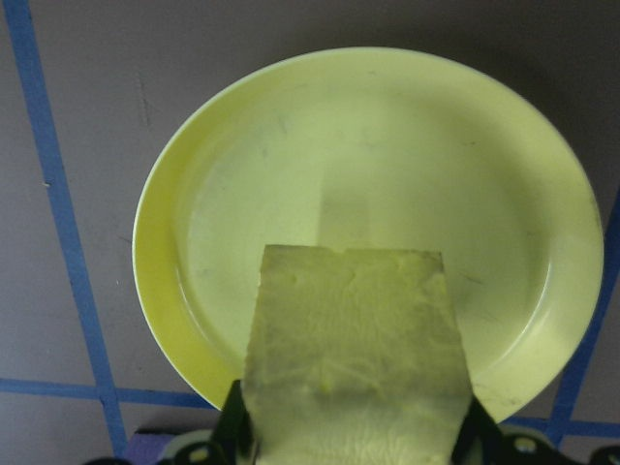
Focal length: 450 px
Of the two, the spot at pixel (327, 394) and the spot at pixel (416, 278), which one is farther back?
The spot at pixel (416, 278)
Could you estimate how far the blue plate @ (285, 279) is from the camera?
No blue plate in view
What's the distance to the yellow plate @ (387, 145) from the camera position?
6.8 inches
